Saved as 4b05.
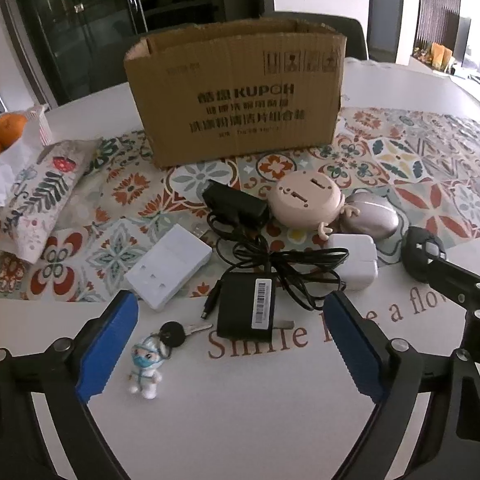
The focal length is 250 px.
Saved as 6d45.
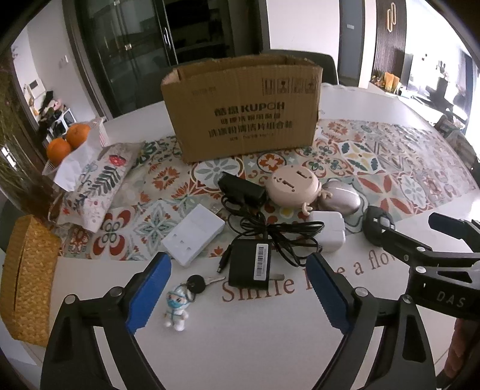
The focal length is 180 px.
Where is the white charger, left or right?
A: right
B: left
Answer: A
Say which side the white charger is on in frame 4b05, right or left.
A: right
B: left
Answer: A
